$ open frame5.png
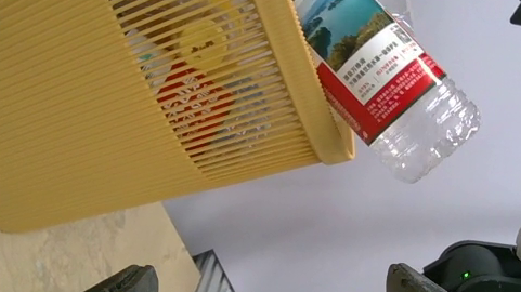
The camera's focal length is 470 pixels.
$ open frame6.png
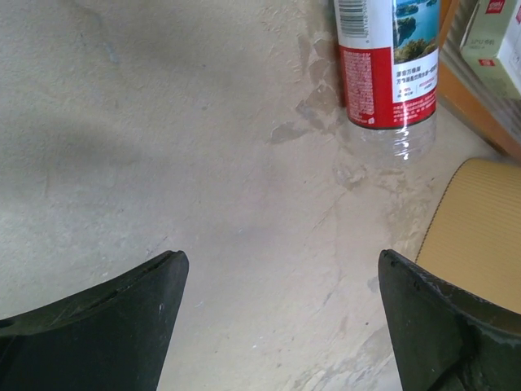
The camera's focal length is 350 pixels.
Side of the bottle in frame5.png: right.
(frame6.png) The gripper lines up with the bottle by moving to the right.
